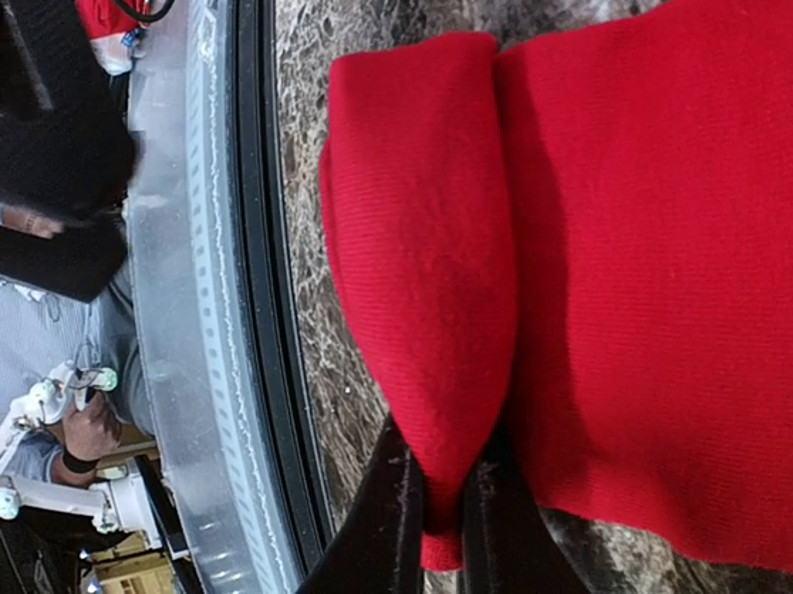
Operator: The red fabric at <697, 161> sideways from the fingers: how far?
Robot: right by 3.1 centimeters
